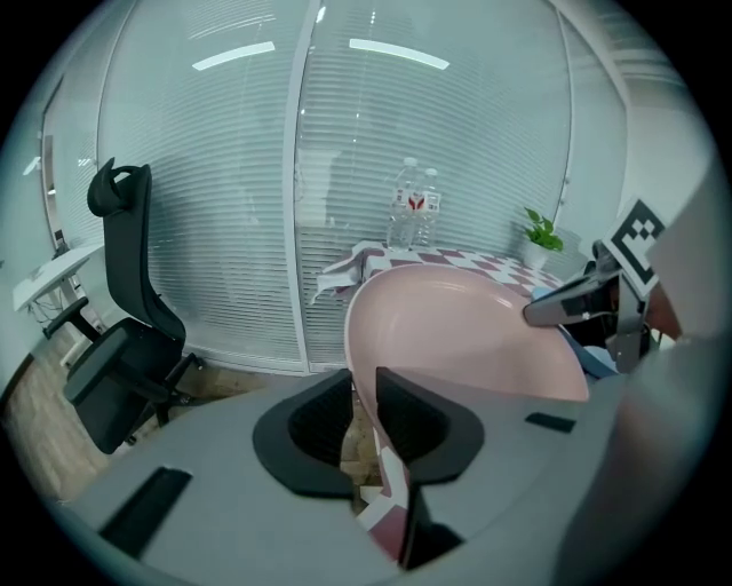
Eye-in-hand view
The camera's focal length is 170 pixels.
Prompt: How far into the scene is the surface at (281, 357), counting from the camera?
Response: ~78.5 centimetres

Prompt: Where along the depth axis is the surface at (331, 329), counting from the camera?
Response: ~69.8 centimetres

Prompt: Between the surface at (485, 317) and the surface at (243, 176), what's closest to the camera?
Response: the surface at (485, 317)

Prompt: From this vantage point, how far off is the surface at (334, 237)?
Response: ~51.3 centimetres

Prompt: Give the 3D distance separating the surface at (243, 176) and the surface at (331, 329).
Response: ~62.1 centimetres

